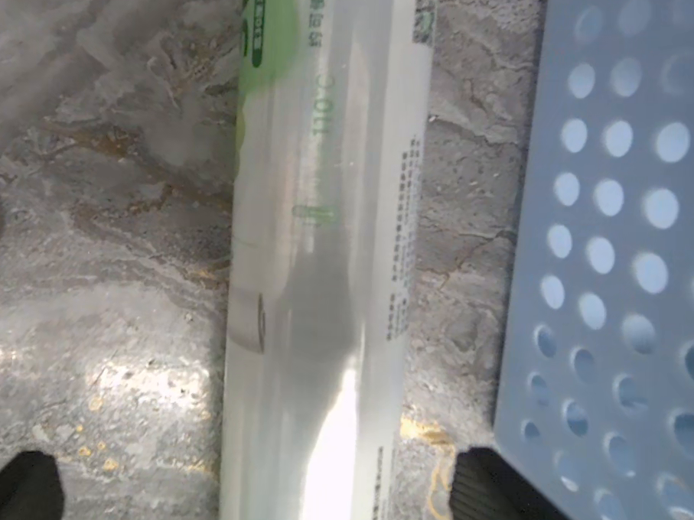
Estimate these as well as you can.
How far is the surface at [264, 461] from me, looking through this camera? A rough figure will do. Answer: Close to 13 centimeters.
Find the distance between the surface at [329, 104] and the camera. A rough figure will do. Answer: About 11 centimeters.
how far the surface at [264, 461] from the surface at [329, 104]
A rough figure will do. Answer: Approximately 8 centimeters.
